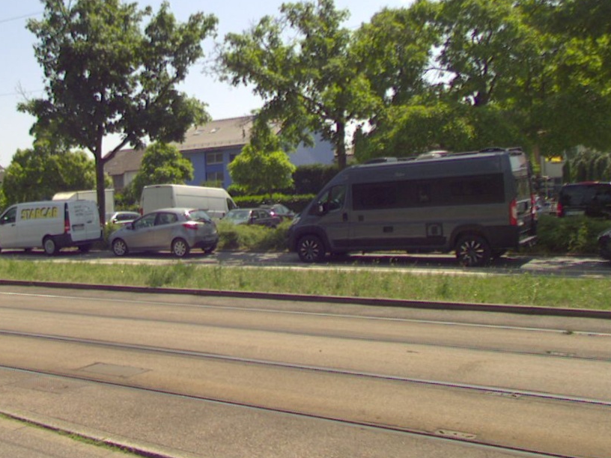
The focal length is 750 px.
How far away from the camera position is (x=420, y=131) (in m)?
39.9

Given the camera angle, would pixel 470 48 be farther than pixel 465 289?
Yes

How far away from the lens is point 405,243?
19.1m

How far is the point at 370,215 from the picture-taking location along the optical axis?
1940 cm

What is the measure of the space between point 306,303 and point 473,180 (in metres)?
8.29

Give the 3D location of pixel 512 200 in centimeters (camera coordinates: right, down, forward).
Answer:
(441, -61, 1793)

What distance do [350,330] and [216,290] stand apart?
3.64 metres

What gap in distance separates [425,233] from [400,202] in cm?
95

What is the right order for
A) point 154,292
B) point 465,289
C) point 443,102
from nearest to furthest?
point 465,289, point 154,292, point 443,102

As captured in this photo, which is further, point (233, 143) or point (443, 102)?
point (233, 143)

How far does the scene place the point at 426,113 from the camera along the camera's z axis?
3992cm

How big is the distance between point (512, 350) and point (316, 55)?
14935 mm

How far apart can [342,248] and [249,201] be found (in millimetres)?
39225

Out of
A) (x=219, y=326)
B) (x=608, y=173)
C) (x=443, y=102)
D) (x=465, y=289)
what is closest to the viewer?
(x=219, y=326)

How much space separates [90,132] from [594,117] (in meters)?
26.0

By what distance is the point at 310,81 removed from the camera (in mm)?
20494

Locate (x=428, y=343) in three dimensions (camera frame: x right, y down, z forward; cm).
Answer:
(124, 117, 840)

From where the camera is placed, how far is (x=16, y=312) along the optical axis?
35.8 ft

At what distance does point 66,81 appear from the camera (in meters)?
25.3

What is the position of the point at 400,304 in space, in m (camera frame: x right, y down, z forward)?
(1.24, 1.00, 10.80)

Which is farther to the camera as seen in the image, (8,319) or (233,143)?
(233,143)

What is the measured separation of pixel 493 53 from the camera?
4138cm

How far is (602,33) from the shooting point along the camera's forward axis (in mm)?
19175
